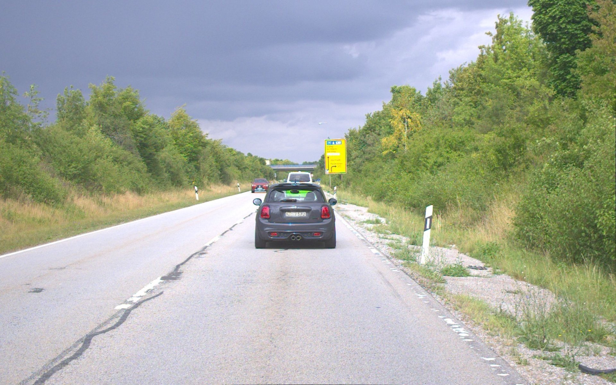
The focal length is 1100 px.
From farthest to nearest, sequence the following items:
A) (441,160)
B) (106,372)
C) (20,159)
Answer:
1. (441,160)
2. (20,159)
3. (106,372)

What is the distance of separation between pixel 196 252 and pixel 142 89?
180ft

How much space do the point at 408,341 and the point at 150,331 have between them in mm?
2562

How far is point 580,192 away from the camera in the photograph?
19444mm

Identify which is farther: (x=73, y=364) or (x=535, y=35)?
(x=535, y=35)

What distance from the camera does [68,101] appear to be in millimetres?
64104

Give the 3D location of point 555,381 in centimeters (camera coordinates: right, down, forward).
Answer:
(187, 144, 823)

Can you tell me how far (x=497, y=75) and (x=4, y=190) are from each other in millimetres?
22243

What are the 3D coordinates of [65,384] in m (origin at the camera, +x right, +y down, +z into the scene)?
(-1.76, 1.42, 8.04)

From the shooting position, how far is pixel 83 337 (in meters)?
10.4

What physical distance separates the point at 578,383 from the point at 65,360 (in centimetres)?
413

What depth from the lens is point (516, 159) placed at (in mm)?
35217

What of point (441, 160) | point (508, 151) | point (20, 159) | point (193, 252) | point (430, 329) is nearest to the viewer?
point (430, 329)

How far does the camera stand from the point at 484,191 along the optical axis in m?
31.7

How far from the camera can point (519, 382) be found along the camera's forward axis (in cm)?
813

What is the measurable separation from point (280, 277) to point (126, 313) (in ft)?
15.9

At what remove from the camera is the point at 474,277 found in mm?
17835

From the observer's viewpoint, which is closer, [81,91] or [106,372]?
[106,372]

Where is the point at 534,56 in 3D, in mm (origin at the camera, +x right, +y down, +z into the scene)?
(9731, -5557, 46711)

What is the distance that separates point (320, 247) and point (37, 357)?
1447cm

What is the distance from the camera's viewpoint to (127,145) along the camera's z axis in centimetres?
7353

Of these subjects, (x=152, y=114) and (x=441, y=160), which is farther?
(x=152, y=114)

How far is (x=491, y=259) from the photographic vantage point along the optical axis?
2217 cm
